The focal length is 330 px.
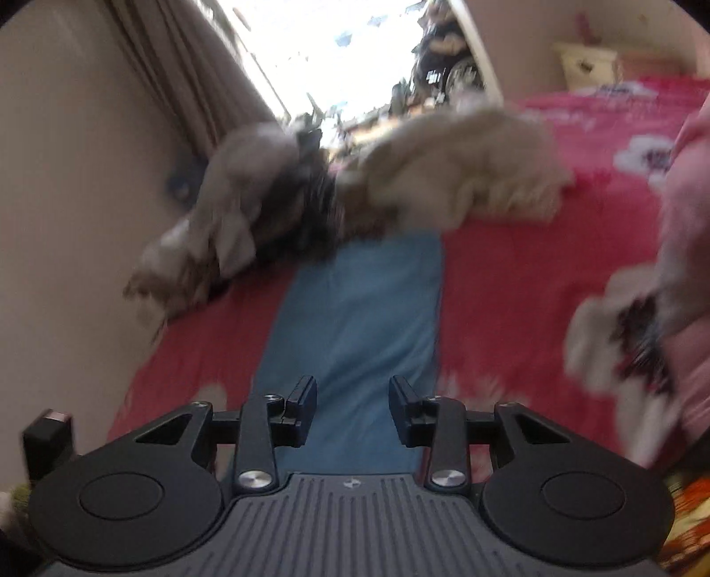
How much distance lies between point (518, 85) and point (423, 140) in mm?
1352

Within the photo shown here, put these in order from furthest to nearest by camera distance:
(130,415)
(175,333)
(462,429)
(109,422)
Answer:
(109,422), (175,333), (130,415), (462,429)

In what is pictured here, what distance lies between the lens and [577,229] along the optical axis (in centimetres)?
33.9

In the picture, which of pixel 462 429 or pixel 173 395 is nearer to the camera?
pixel 462 429

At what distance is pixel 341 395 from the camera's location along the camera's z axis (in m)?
0.325

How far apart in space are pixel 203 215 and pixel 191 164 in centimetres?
140.6

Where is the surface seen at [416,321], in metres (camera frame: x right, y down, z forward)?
(0.063, 0.016, 0.347)

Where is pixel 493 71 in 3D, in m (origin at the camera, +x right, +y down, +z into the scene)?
(0.675, -1.158, 1.230)

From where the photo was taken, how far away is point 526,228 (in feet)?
1.255

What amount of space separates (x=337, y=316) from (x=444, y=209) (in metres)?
0.215

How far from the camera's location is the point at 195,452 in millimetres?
62

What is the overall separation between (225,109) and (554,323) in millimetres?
1814

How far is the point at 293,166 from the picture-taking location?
0.497m

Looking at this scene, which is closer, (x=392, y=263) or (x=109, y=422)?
(x=392, y=263)

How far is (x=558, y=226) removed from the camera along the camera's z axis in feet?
1.175

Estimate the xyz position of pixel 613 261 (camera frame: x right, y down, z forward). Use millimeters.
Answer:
(282, -49, 283)

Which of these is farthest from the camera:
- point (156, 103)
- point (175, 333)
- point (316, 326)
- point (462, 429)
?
point (156, 103)

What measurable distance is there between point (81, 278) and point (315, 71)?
2.494 m

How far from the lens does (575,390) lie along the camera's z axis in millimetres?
223

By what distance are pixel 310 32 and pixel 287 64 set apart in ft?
1.245

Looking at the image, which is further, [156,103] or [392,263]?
[156,103]

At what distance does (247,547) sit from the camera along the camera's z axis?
0.039 meters

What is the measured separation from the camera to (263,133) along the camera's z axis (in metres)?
0.507
